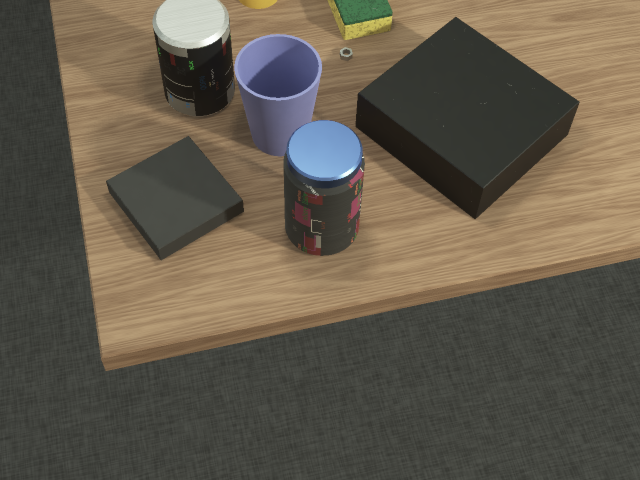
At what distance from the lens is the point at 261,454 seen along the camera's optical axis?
1.702 metres

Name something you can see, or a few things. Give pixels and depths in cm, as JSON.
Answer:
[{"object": "cup", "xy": [277, 78], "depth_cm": 100.9}, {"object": "can", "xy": [195, 55], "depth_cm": 96.2}]

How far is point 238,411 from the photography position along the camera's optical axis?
174.3 centimetres

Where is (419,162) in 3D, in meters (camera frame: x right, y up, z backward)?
(0.098, 0.076, -0.991)

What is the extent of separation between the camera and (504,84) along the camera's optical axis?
3.291ft

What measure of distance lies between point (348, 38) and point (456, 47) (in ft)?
0.436

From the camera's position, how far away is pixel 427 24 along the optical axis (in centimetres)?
111.9

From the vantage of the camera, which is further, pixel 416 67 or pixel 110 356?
pixel 416 67

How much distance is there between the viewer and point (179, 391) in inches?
69.32

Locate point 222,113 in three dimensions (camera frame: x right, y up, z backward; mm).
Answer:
(-102, 132, -1047)

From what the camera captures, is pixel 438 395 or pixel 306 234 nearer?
pixel 306 234

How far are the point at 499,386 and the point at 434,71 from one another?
900 mm

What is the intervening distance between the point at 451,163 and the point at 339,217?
0.129 meters

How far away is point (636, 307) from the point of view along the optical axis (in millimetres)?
1865

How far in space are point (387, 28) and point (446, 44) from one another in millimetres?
99

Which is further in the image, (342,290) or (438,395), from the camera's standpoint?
(438,395)

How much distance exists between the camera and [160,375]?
1.776 m

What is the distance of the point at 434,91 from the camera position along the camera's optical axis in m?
0.997
